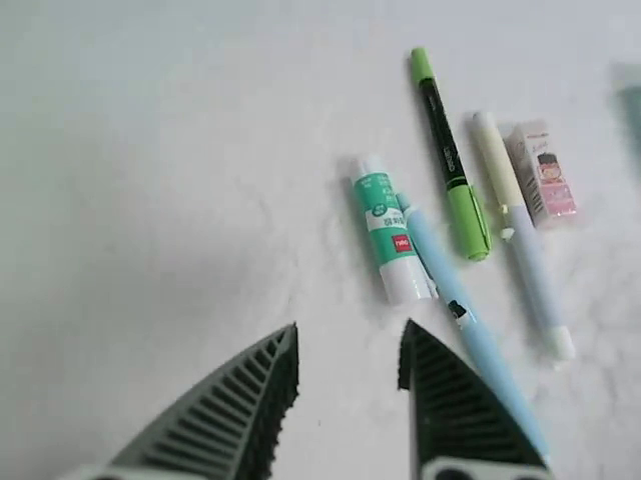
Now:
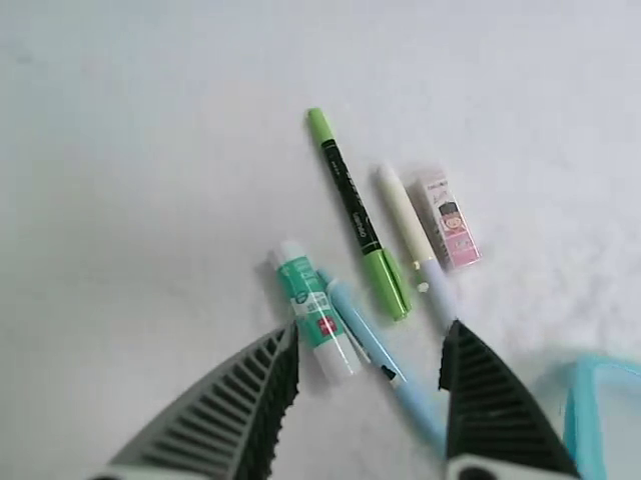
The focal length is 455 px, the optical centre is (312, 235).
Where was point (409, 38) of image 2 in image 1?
[521, 5]
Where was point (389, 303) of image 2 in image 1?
[468, 239]
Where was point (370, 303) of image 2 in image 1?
[444, 242]
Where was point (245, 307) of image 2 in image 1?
[313, 220]
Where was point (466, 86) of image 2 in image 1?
[573, 57]
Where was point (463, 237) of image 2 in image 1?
[560, 188]
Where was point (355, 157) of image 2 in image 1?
[452, 99]
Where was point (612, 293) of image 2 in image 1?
out of view
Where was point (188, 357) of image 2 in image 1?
[244, 258]
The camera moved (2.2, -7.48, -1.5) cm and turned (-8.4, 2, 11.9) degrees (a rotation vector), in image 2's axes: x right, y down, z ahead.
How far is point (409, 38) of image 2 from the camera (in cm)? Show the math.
Match in image 1: (521, 5)
Lens distortion: small
Without the rotation = (521, 5) rotated by (8.4, -2, -11.9) degrees = (458, -123)
Shift in y = -123 - 38 = -161 px
Pixels from centre = -123 - 235 = -358 px
Depth = (focal length * move down - pixels from centre * move ahead) / shift = (455 * (-7.48) - (-358) * (-1.5)) / (-161) = (-3403.4 - 537) / (-161) = -3940.4 / (-161) = 24.5 cm
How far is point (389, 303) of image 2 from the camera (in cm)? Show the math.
Match in image 1: (468, 239)
Lens distortion: small
Without the rotation = (468, 239) rotated by (8.4, -2, -11.9) degrees = (443, 142)
Shift in y = 142 - 303 = -161 px
Pixels from centre = 142 - 235 = -93 px
Depth = (focal length * move down - pixels from centre * move ahead) / shift = (455 * (-7.48) - (-93) * (-1.5)) / (-161) = (-3403.4 - 139.5) / (-161) = -3542.9 / (-161) = 22.0 cm
